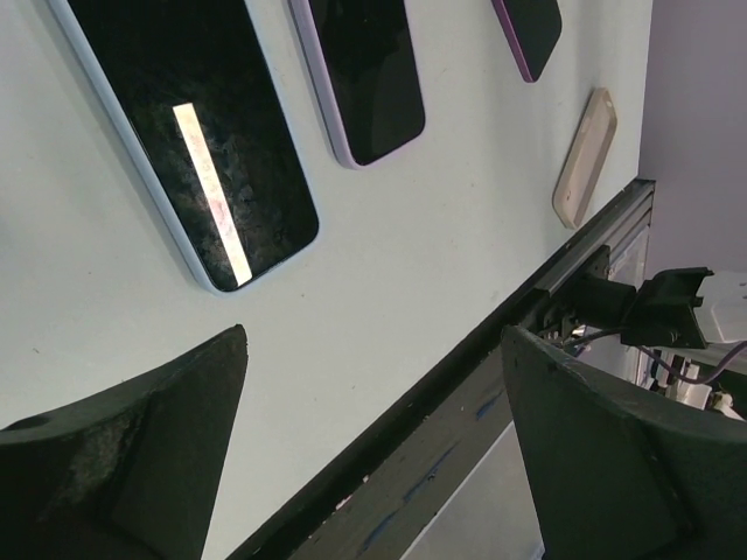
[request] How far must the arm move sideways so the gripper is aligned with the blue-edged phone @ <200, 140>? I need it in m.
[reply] That's 0.076 m to the left.
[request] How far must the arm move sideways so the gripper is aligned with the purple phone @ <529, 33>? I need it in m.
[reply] That's 0.129 m to the right.
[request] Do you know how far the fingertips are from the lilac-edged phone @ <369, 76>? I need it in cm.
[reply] I'd put it at 17.4 cm.
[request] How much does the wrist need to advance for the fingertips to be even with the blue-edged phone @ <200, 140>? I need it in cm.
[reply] About 9.4 cm along the axis.
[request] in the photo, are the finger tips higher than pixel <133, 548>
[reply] Yes.
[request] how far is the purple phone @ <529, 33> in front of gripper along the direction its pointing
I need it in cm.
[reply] Around 31.8 cm to go.
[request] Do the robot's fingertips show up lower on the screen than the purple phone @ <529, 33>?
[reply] Yes.
